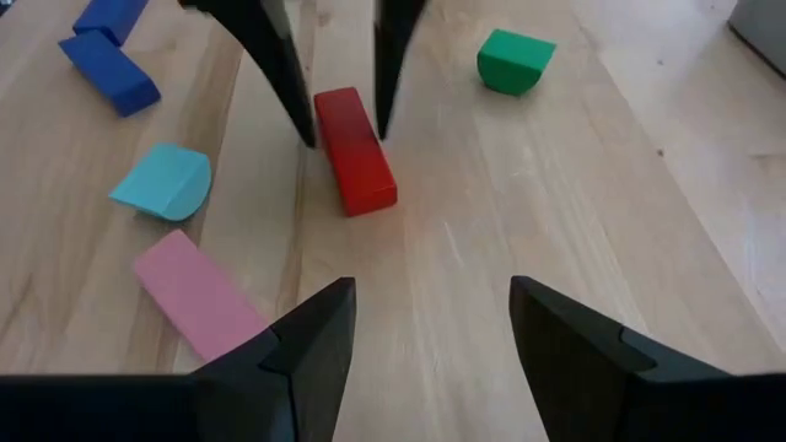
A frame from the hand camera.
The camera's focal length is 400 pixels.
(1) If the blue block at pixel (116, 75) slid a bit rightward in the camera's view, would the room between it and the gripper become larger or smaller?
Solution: smaller
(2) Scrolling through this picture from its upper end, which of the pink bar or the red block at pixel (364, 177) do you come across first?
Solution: the red block
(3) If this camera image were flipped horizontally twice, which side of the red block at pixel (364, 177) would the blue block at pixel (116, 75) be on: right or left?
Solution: left
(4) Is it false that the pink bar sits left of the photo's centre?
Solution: no
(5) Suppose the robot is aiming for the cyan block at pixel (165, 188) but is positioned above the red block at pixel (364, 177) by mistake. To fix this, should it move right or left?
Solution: left
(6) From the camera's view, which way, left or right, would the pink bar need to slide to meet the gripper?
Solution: right
